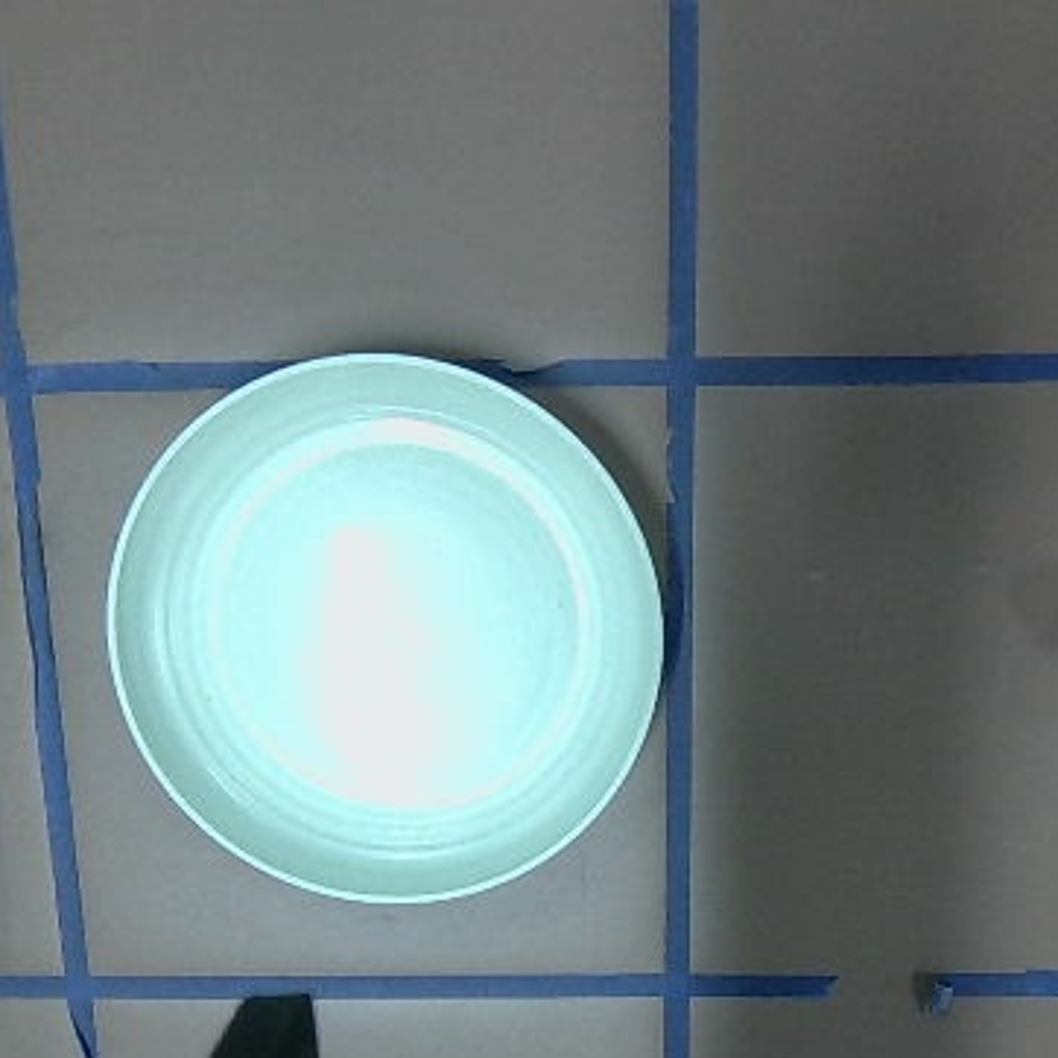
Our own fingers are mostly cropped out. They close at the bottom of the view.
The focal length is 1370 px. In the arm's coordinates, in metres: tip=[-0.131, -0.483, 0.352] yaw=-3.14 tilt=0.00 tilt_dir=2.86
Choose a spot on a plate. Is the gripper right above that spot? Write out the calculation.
Plate: pixel (387, 615)
Where the gripper would land: (677, 606)
Offset right in the image: about -0.106 m
Offset up in the image: about -0.001 m
Image right, in the arm's axes = (cos(yaw), sin(yaw)) = (cos(-3.14), sin(-3.14)) = (-1.000, -0.002)
Image up, in the arm's axes = (-sin(yaw), cos(yaw)) = (0.002, -1.000)
Move = offset right * image right + offset up * image up = -0.106 * (-1.000, -0.002) + (-0.001) * (0.002, -1.000) = (0.106, 0.001) m
Target = tip + move = (-0.131, -0.483) + (0.106, 0.001) = (-0.025, -0.482) m
Length of the move = sqrt(0.106^2 + 0.001^2) = 0.106 m
Lined up (within 0.02 m)? 0.106 >= 0.02, so no
